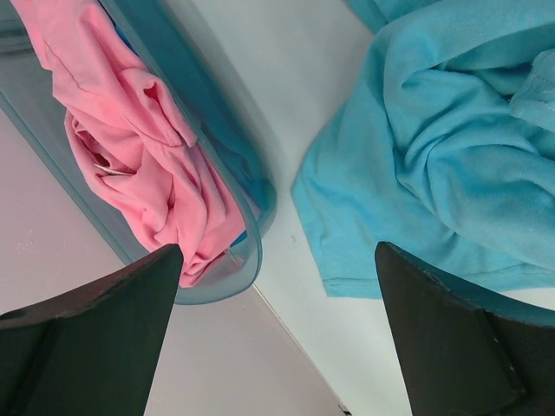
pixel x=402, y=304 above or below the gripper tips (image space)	below
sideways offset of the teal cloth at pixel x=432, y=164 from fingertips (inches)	4 right
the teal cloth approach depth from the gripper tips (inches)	3
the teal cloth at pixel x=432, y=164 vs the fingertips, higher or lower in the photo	higher
